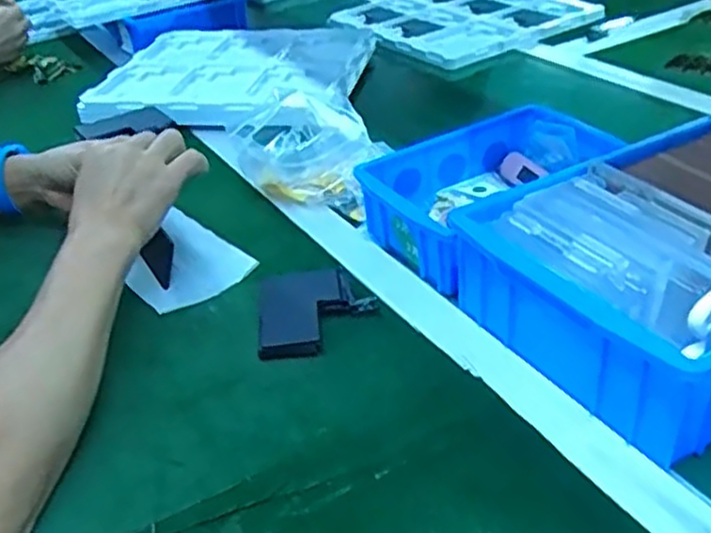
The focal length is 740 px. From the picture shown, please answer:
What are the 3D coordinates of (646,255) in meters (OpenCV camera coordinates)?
(0.181, -0.006, 0.476)

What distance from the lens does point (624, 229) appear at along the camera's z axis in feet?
1.633

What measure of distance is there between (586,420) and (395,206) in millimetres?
225

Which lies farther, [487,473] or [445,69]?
[445,69]

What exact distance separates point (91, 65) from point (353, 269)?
2.793 ft

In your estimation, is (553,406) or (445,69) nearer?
(553,406)

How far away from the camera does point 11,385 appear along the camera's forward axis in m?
0.417

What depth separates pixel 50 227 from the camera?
68.7 cm

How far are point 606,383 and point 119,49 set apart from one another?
107.7 cm

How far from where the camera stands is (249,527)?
0.399 meters

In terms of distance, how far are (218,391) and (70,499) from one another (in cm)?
11.8

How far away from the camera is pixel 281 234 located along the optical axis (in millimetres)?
685

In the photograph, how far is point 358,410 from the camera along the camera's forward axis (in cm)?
47.2

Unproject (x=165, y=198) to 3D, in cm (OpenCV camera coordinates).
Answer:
(-14.6, -5.2, 56.8)

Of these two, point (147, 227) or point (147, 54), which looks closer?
point (147, 227)

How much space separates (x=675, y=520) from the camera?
39.1 centimetres

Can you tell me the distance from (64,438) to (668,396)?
0.340 meters

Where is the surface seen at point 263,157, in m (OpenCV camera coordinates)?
(-0.092, -0.108, 0.740)

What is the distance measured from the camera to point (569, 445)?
435 mm

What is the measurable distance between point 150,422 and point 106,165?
206mm

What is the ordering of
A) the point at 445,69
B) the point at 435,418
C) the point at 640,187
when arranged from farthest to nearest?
the point at 445,69 > the point at 640,187 > the point at 435,418

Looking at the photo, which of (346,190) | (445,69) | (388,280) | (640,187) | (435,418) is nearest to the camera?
(435,418)

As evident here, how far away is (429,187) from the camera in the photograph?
688 millimetres
